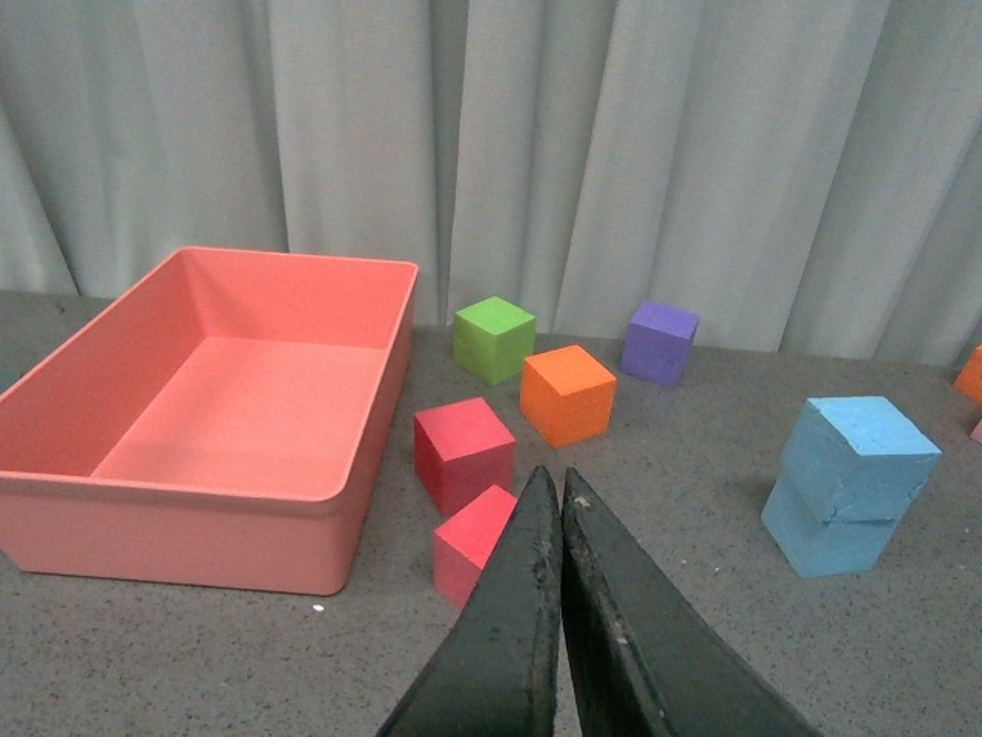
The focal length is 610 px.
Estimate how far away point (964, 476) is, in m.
0.552
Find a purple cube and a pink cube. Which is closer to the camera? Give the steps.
Purple cube: pixel (663, 329), depth: about 62.0 cm
Pink cube: pixel (465, 541), depth: about 37.8 cm
Compare the depths: 37.8 < 62.0
Answer: pink cube
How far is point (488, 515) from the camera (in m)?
0.397
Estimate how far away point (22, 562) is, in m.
0.398
